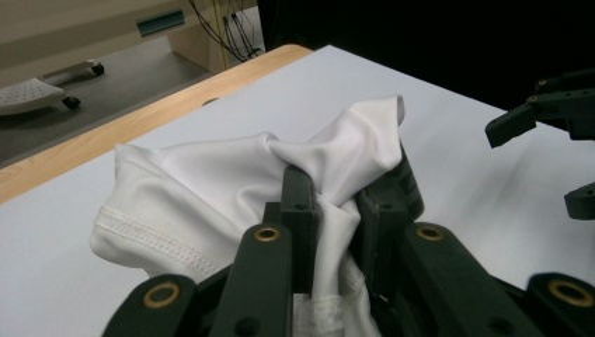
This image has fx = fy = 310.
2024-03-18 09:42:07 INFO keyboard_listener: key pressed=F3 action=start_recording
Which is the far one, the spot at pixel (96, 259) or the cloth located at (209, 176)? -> the spot at pixel (96, 259)
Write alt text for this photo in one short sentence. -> A dark robotic gripper pinches a piece of white fabric above a white tabletop with a wooden edge.
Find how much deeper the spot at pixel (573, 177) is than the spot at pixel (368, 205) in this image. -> 0.251 m
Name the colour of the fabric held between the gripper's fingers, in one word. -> White
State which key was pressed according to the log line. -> The key pressed was F3.
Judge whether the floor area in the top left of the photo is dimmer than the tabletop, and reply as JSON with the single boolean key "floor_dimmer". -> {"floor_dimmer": true}
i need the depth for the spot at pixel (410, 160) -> 0.358 m
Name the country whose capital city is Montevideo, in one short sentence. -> Montevideo is the capital of Uruguay.
